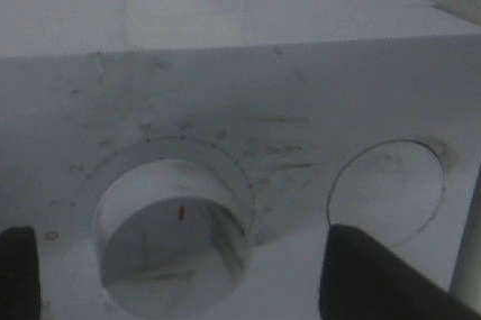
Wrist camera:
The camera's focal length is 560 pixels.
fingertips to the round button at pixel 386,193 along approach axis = 3.6 centimeters
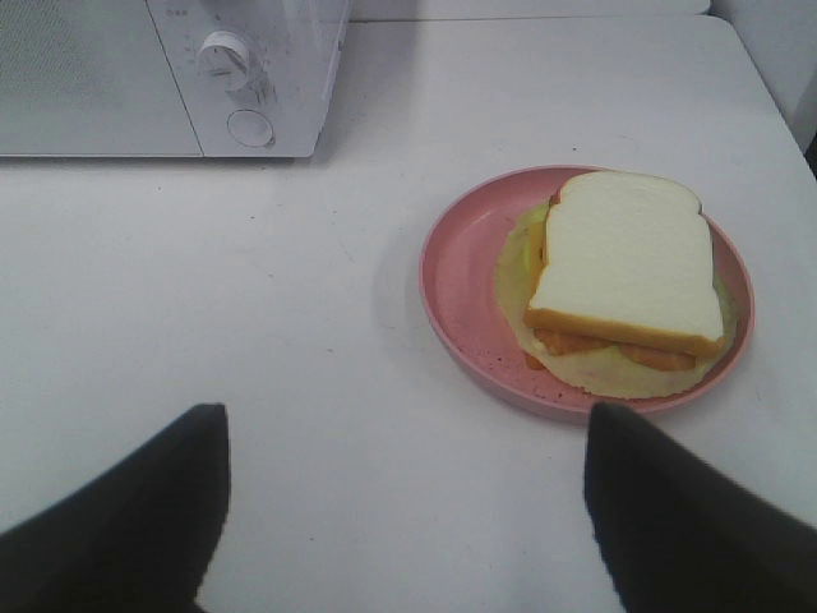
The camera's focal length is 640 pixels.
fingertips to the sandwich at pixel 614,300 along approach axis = 24.1 centimeters
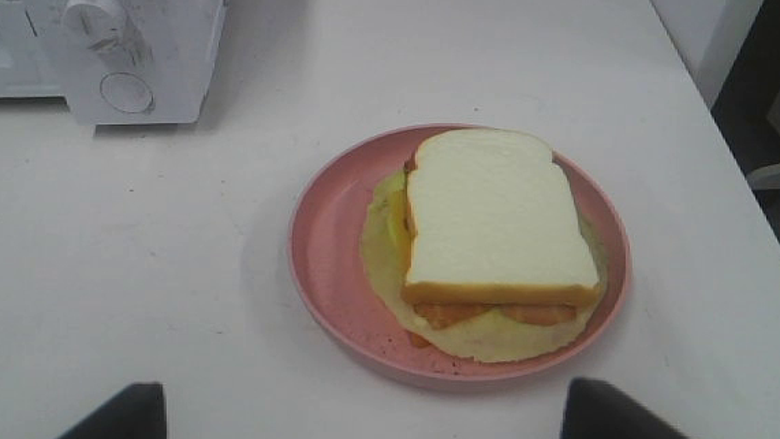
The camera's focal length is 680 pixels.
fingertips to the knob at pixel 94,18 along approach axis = 35.8 centimeters
